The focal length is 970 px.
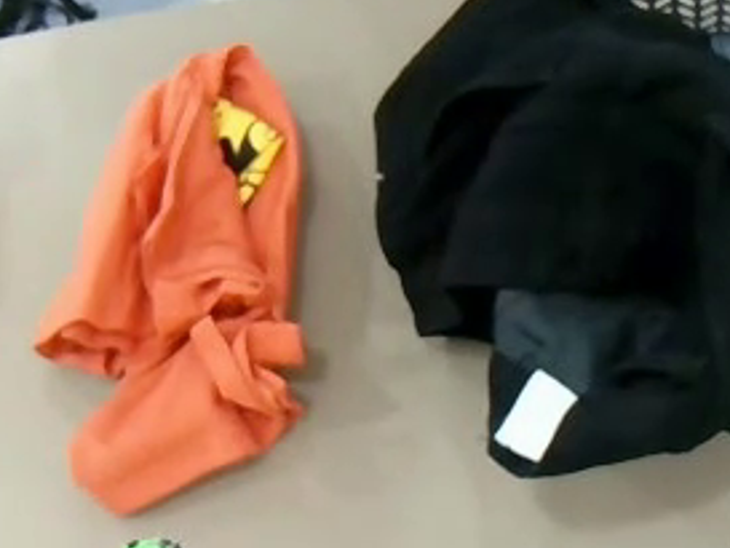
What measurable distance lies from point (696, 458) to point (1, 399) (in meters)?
0.517

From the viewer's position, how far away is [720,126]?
417 millimetres

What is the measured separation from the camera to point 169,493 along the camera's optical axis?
63.3cm

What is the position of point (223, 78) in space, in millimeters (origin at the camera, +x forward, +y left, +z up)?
(722, 109, 147)

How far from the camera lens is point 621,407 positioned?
40.2 centimetres

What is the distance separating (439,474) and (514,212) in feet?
0.688

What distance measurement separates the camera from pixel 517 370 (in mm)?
447

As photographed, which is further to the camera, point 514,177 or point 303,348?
point 303,348

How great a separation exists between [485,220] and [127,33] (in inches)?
19.95

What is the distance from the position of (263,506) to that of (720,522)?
0.294 metres

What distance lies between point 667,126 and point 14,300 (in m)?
0.544

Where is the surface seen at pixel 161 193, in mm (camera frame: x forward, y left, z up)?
(691, 147, 58)

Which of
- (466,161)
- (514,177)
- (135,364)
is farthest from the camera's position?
(135,364)

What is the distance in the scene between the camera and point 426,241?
0.576 metres

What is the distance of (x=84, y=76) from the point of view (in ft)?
2.778

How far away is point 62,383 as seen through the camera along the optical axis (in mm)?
716

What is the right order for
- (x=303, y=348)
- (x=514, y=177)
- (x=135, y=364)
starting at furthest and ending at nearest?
(x=135, y=364), (x=303, y=348), (x=514, y=177)

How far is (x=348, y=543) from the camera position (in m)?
0.604

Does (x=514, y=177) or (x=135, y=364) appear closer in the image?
(x=514, y=177)

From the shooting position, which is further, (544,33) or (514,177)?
(544,33)

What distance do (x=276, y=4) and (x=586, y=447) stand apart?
539mm

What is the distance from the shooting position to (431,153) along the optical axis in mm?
554

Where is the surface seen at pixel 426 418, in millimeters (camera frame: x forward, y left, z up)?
(623, -39, -93)
